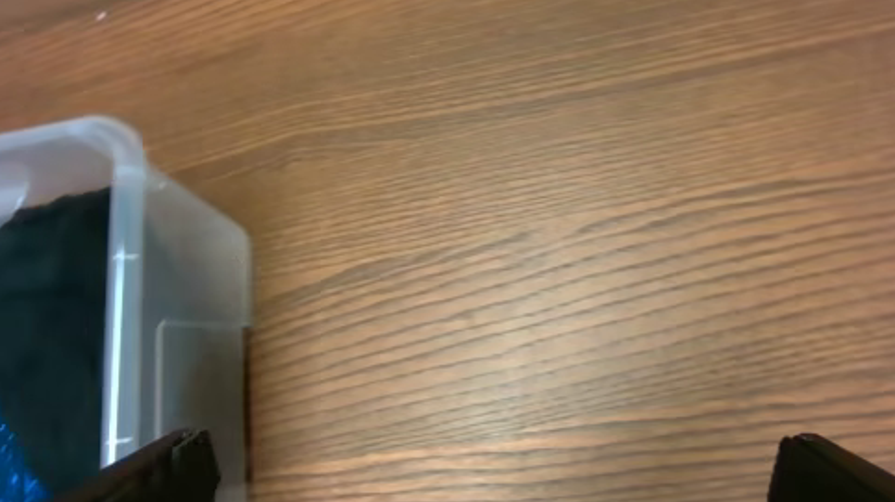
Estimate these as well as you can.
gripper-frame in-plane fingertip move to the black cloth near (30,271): left 24 cm, down 7 cm
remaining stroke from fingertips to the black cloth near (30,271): 21 cm
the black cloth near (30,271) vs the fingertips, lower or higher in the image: higher
